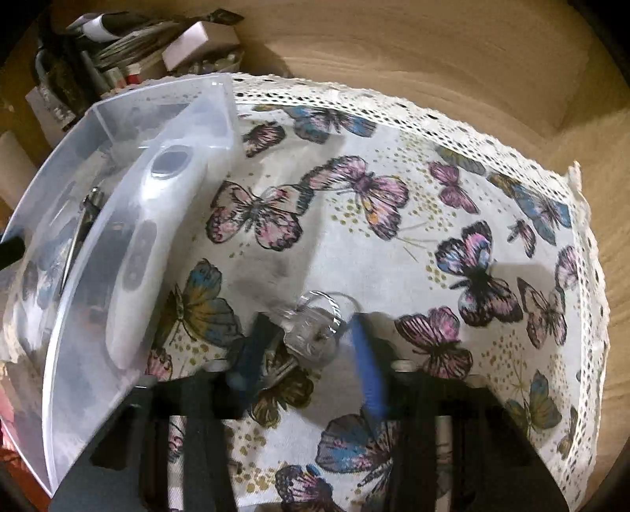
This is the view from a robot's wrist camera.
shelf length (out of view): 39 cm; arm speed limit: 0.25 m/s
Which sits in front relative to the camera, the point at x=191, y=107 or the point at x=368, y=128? Of the point at x=191, y=107 and the point at x=368, y=128, the shallower in depth is the point at x=191, y=107.
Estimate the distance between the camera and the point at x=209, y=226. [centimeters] The point at x=209, y=226 appears at a camera distance of 14.9 cm.
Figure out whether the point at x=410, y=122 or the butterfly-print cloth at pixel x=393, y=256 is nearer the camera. Comparing the butterfly-print cloth at pixel x=393, y=256 with the point at x=410, y=122, the nearer to the camera is the butterfly-print cloth at pixel x=393, y=256.
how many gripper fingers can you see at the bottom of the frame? There are two gripper fingers.
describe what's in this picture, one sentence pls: A dark two-fingered gripper reaches toward a small clear object on a lace-edged cloth printed with butterflies, with a translucent plastic bin holding a white handheld device and other items on the left.
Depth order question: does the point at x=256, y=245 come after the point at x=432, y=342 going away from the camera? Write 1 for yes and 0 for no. 1
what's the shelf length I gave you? The shelf length you gave is 39 cm.
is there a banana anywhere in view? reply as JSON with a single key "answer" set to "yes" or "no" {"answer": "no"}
